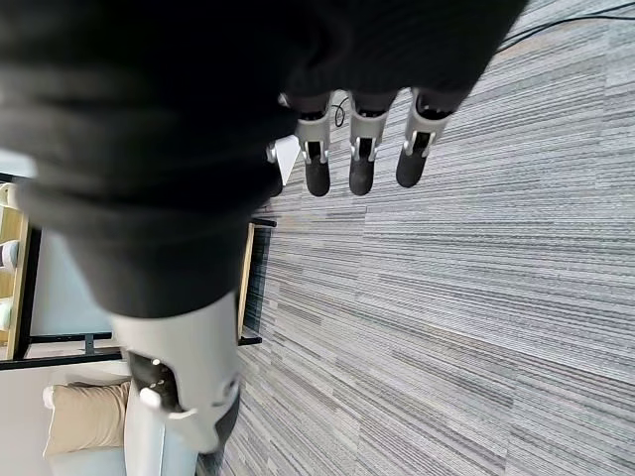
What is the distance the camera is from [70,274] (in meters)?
1.180

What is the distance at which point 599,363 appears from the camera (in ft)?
1.594

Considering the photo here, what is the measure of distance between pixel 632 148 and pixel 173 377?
0.702m

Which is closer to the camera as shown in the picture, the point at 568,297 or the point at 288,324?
the point at 568,297

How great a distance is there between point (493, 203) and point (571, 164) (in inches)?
5.39

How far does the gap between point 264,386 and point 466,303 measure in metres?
0.927

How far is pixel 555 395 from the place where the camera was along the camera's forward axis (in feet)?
1.734

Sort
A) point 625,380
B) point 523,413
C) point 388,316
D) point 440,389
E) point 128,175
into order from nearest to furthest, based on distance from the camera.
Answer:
point 128,175
point 625,380
point 523,413
point 440,389
point 388,316

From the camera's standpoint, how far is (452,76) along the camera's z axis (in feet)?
0.229

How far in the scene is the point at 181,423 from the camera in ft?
0.254

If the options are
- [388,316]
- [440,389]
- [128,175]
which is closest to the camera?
[128,175]

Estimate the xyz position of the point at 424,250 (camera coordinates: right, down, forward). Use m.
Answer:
(0.294, -0.005, 0.765)

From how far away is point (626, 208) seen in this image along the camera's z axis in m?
0.478

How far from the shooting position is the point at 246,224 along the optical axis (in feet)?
0.212

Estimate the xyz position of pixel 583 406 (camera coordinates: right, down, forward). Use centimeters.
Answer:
(44.7, 24.6, 49.5)

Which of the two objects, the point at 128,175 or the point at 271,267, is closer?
the point at 128,175

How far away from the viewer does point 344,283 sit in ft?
3.205

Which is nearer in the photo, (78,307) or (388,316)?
(388,316)

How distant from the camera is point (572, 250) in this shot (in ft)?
1.741

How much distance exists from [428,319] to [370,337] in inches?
7.47

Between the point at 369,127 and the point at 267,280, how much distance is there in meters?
1.273

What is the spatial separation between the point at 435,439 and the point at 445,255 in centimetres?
41.1

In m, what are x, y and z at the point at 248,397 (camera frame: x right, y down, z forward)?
(-0.249, 0.651, 1.405)
